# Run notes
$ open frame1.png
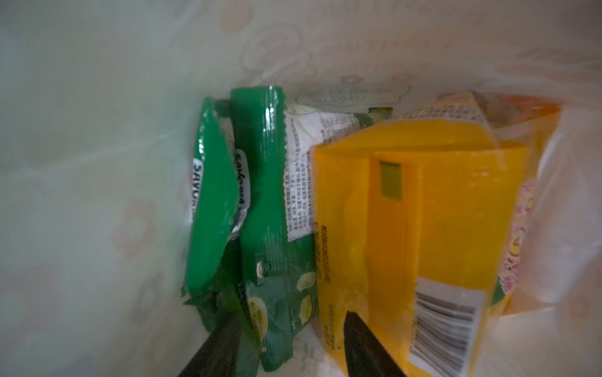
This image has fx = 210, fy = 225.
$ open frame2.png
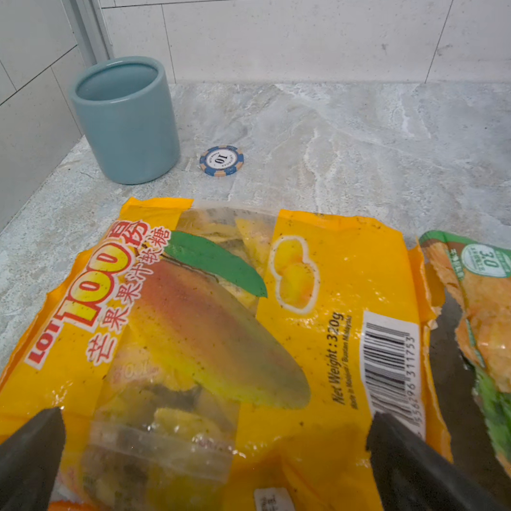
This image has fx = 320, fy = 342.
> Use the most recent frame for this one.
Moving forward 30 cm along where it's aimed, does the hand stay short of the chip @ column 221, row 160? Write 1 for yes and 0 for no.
0
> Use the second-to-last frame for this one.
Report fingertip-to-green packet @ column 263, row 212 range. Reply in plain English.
Looks like 4.7 cm.
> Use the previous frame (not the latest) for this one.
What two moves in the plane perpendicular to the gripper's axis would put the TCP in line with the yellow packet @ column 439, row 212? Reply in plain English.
5.3 cm to the right and 5.1 cm up, then it's aligned.
